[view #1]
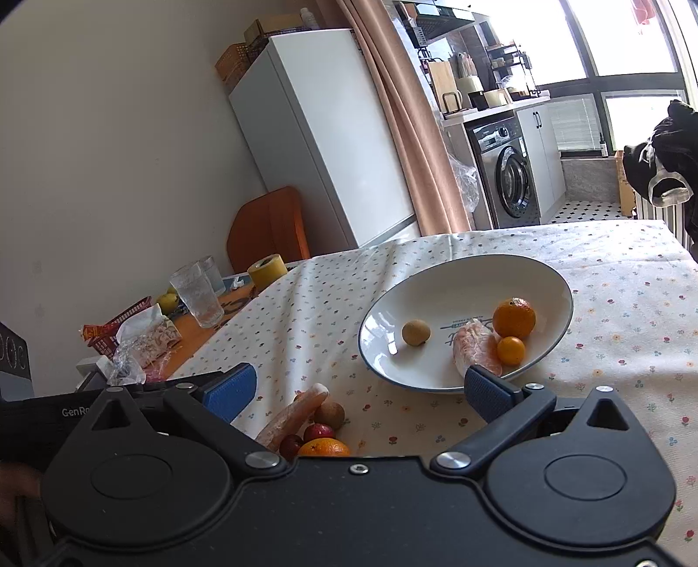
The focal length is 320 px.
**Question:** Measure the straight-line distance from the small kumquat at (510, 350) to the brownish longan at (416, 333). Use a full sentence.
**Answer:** The distance of the small kumquat at (510, 350) from the brownish longan at (416, 333) is about 100 mm.

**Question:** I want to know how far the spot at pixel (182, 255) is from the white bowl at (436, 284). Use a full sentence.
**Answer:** Measured in 3D, the distance from the spot at pixel (182, 255) to the white bowl at (436, 284) is 1256 mm.

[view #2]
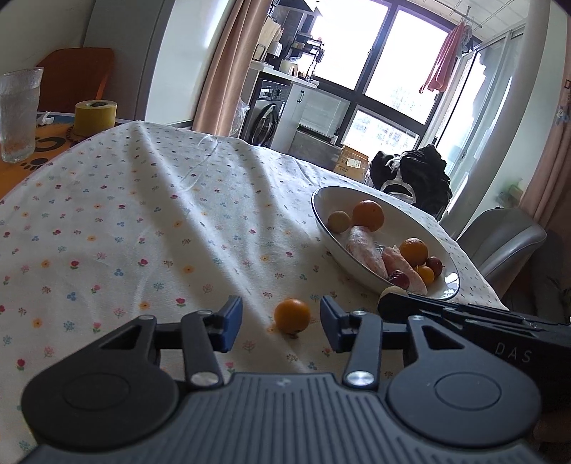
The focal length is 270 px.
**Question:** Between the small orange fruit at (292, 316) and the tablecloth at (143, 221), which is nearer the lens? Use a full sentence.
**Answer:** In this photo, of the tablecloth at (143, 221) and the small orange fruit at (292, 316), the one closer to the camera is the small orange fruit.

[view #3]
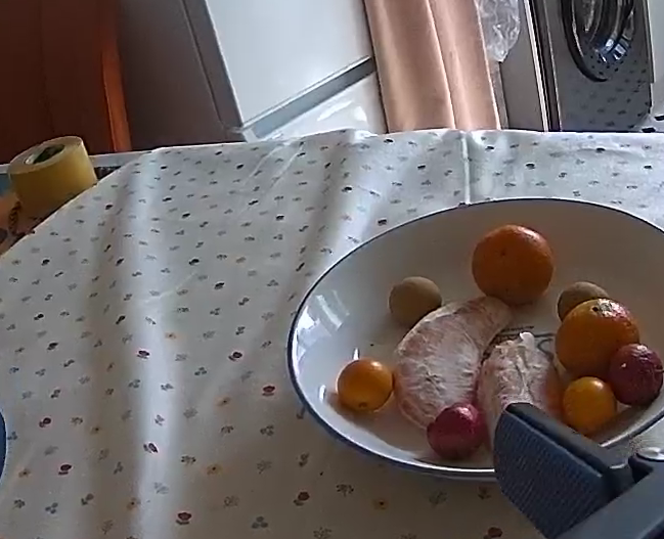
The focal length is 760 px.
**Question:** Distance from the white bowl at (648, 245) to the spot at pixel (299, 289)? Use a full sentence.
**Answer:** Going straight from the spot at pixel (299, 289) to the white bowl at (648, 245) covers 207 mm.

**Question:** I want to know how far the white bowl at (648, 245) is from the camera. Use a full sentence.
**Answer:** The distance from the camera to the white bowl at (648, 245) is 377 mm.

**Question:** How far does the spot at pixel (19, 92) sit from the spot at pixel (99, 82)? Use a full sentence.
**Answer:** The Euclidean distance from the spot at pixel (99, 82) to the spot at pixel (19, 92) measures 222 mm.

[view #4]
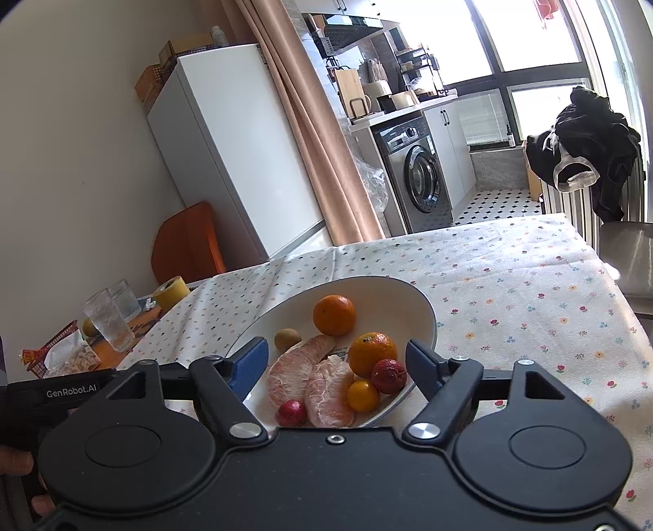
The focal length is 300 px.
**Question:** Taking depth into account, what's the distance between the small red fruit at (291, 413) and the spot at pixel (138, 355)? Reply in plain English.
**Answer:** Straight-line distance, the small red fruit at (291, 413) to the spot at pixel (138, 355): 395 mm.

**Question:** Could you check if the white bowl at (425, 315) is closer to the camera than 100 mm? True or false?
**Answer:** false

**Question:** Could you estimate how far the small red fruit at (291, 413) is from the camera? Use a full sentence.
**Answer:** The camera is separated from the small red fruit at (291, 413) by 211 mm.

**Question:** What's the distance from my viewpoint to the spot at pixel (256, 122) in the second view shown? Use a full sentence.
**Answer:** The depth of the spot at pixel (256, 122) in the second view shown is 1661 mm.

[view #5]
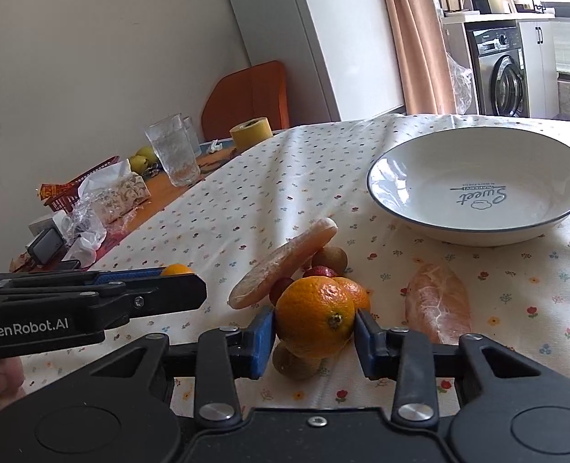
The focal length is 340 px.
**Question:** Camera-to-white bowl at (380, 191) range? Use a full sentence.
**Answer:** The camera is separated from the white bowl at (380, 191) by 277 mm.

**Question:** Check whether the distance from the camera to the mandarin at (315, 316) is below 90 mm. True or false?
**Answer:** false

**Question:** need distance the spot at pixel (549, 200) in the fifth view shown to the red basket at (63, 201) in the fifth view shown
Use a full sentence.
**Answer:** The spot at pixel (549, 200) in the fifth view shown and the red basket at (63, 201) in the fifth view shown are 879 mm apart.

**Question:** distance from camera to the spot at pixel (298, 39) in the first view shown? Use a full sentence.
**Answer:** From the look of it, the spot at pixel (298, 39) in the first view shown is 902 mm from the camera.

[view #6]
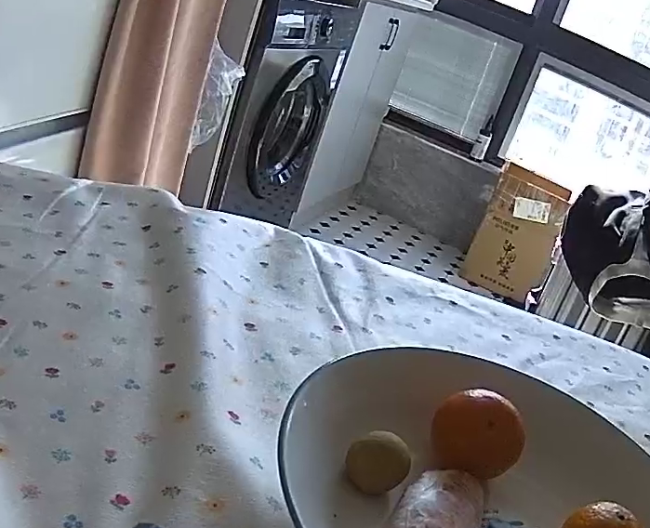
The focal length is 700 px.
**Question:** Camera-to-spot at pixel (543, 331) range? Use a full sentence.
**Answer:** The estimated depth of the spot at pixel (543, 331) from the camera is 508 mm.

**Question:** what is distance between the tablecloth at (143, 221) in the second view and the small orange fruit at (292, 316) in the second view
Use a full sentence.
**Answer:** The actual distance between the tablecloth at (143, 221) in the second view and the small orange fruit at (292, 316) in the second view is close to 156 mm.

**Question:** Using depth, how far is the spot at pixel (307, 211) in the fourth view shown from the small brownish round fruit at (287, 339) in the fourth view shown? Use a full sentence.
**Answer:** A straight line from the spot at pixel (307, 211) in the fourth view shown to the small brownish round fruit at (287, 339) in the fourth view shown would be 994 mm long.

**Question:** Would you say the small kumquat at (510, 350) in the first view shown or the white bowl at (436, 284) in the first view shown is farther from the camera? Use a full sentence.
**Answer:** Of the small kumquat at (510, 350) in the first view shown and the white bowl at (436, 284) in the first view shown, the more remote from the camera is the white bowl.

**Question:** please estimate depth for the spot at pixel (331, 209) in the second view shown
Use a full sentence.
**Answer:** From the look of it, the spot at pixel (331, 209) in the second view shown is 325 mm from the camera.

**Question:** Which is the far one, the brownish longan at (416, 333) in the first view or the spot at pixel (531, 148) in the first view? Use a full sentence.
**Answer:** When the brownish longan at (416, 333) in the first view and the spot at pixel (531, 148) in the first view are compared by camera distance, the farther is the spot at pixel (531, 148) in the first view.

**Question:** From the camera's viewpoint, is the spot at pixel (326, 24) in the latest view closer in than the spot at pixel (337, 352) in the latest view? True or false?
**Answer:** false

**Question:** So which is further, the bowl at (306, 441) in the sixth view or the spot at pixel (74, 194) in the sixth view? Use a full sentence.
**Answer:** Of the bowl at (306, 441) in the sixth view and the spot at pixel (74, 194) in the sixth view, the one sitting further away is the spot at pixel (74, 194) in the sixth view.

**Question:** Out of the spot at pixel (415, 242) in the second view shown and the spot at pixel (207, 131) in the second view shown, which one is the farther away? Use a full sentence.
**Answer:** Seen from the camera, of the spot at pixel (415, 242) in the second view shown and the spot at pixel (207, 131) in the second view shown the further one is the spot at pixel (207, 131) in the second view shown.

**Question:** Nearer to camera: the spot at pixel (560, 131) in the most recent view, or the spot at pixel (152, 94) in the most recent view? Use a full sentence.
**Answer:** Between the spot at pixel (152, 94) in the most recent view and the spot at pixel (560, 131) in the most recent view, the nearer to the camera turns out to be the spot at pixel (152, 94) in the most recent view.

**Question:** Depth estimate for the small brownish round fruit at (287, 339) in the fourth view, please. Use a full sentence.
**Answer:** The distance between the lens and the small brownish round fruit at (287, 339) in the fourth view is 303 mm.

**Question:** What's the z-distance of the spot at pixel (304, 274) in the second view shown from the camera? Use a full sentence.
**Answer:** The spot at pixel (304, 274) in the second view shown has a depth from the camera of 238 mm.

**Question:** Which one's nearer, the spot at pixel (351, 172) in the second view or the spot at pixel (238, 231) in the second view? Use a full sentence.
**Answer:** Comparing the spot at pixel (351, 172) in the second view with the spot at pixel (238, 231) in the second view, the nearer to the camera is the spot at pixel (238, 231) in the second view.

